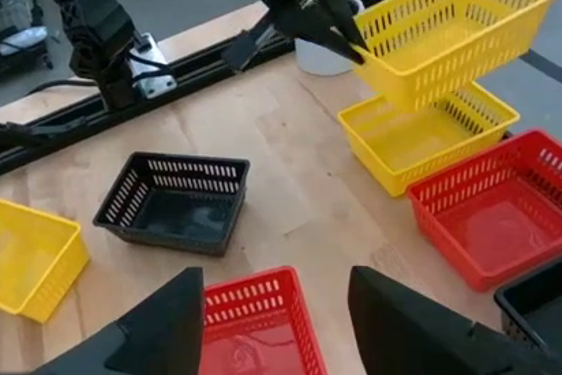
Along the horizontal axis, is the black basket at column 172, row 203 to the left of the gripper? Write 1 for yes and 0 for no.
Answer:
1
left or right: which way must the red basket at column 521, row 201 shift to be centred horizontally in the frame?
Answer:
Left.
